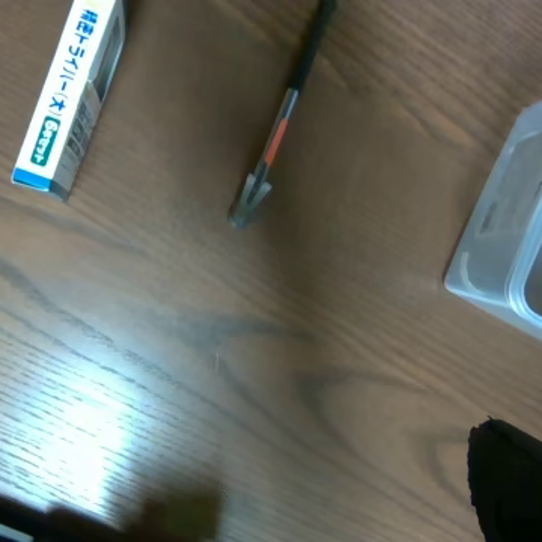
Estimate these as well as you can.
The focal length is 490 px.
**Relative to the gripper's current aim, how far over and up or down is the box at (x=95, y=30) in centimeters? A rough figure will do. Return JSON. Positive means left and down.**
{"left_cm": 8, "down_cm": -7}

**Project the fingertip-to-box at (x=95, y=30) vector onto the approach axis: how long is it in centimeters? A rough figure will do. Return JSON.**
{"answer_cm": 23}

